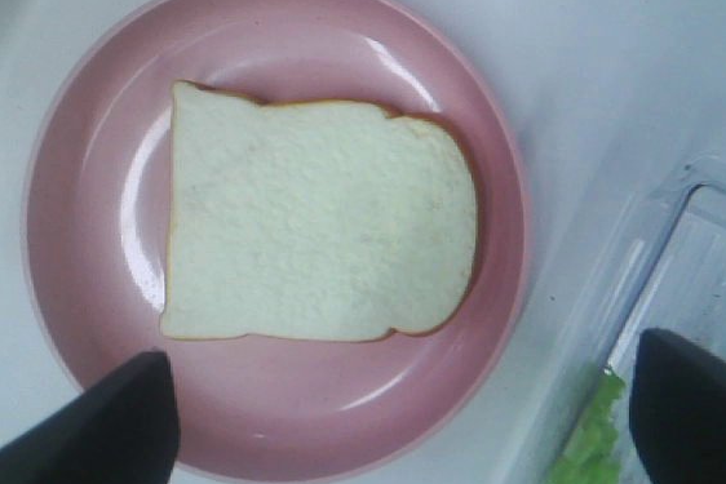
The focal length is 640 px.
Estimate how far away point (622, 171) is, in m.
0.285
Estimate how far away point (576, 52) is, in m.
0.282
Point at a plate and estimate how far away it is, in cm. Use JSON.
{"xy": [275, 411], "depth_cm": 29.0}
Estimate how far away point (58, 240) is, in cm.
27.5
